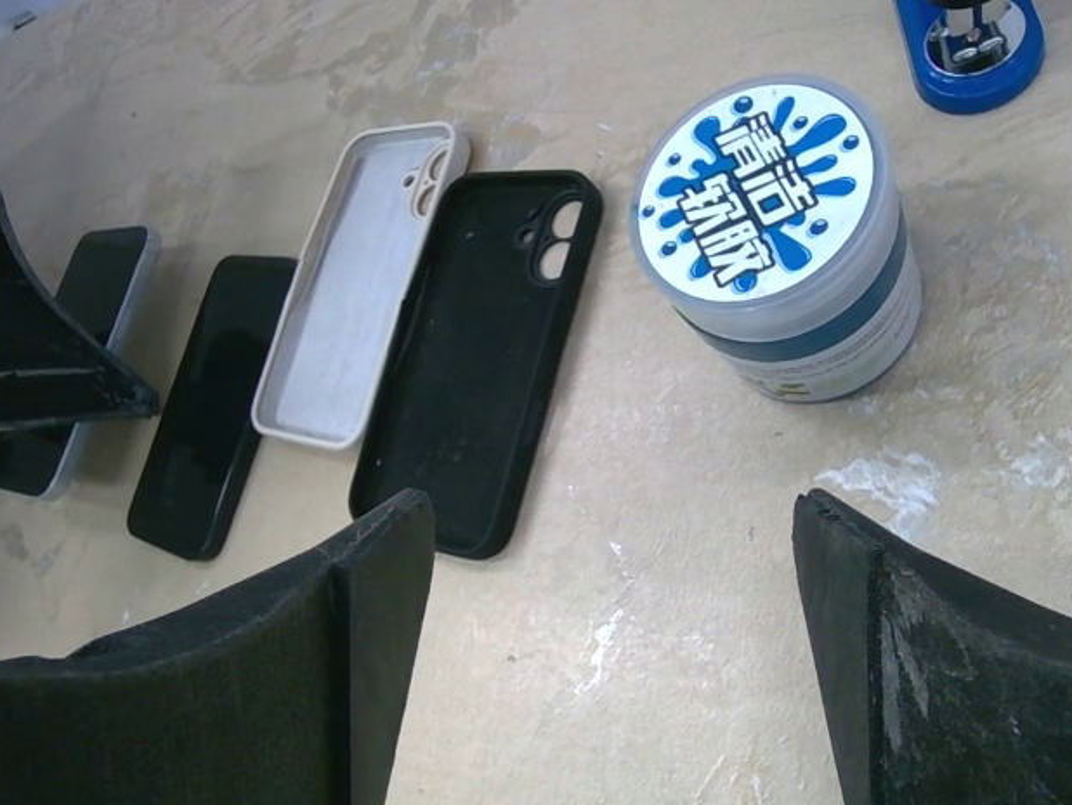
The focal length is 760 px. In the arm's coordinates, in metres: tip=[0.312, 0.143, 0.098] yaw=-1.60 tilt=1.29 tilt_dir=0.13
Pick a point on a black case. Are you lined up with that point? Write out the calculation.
Black case: at (481, 365)
Going straight down, the gripper lands at: (758, 571)
Gap right in the image ≈ -0.103 m
Gap up in the image ≈ 0.085 m
Image right, in the arm's axes = (cos(yaw), sin(yaw)) = (cos(-1.60), sin(-1.60)) = (-0.029, -1.000)
Image up, in the arm's axes = (-sin(yaw), cos(yaw)) = (1.000, -0.029)
Move = gap right × image right + gap up × image up = -0.103 × (-0.029, -1.000) + 0.085 × (1.000, -0.029) = (0.088, 0.101) m
Target = tip + move = (0.312, 0.143) + (0.088, 0.101) = (0.400, 0.244) m
Length of the move = √(0.088² + 0.101²) = 0.134 m
Lined up (within 0.02 m)? 0.134 ≥ 0.02, so no
